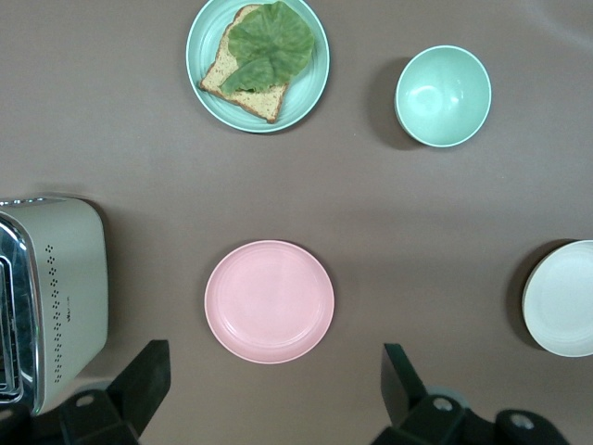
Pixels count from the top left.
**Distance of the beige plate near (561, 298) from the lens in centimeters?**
58.6 cm

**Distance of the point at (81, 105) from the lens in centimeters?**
51.7 cm

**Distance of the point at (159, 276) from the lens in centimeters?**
56.0 cm

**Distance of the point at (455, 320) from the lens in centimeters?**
59.8 cm

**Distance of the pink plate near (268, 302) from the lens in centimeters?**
57.3 cm

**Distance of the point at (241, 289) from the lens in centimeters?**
56.7 cm

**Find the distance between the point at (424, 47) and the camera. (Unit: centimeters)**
53.3 cm

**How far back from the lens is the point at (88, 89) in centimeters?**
51.4 cm

